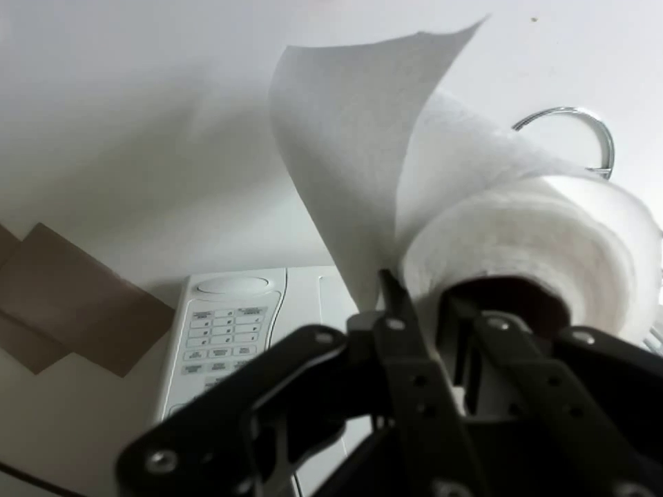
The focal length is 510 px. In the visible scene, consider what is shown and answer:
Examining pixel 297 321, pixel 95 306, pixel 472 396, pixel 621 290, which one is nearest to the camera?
pixel 472 396

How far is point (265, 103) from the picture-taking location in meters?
0.437

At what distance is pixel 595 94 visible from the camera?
47.3cm

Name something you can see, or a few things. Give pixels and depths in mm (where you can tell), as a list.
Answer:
- roll (534, 227): 147 mm
- loose sheet (347, 117)

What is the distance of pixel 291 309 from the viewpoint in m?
0.439

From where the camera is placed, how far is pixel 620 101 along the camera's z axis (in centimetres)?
48.0

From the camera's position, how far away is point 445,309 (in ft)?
0.480

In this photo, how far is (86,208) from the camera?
461mm

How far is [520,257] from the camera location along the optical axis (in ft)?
0.496

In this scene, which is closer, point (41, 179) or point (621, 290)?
point (621, 290)

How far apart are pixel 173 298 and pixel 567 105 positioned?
1.396ft

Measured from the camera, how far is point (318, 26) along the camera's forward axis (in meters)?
0.413

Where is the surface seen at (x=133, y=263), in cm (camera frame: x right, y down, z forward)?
(-19.4, 1.5, 49.3)

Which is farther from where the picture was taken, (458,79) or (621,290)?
(458,79)

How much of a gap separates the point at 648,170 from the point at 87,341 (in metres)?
0.599

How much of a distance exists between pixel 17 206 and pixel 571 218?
0.466 meters

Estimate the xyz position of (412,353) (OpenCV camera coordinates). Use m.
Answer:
(0.018, 0.023, 0.114)

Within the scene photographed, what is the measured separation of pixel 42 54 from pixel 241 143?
16.8 cm
